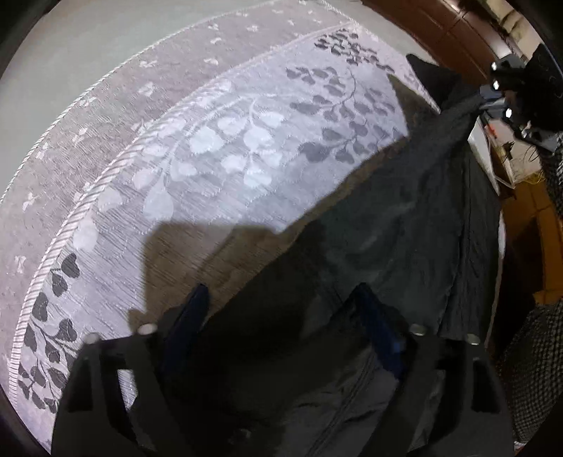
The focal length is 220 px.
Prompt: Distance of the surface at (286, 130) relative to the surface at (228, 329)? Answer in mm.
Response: It's about 173 millimetres.

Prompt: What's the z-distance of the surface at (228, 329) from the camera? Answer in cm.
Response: Maybe 13.5 centimetres.

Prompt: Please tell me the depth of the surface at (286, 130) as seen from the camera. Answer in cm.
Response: About 18.7 centimetres.

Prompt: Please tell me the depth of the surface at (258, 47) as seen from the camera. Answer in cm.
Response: It's about 24.0 centimetres away.

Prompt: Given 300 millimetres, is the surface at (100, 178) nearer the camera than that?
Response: Yes

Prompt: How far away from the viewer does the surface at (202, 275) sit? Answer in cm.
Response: It's 13.7 centimetres away.

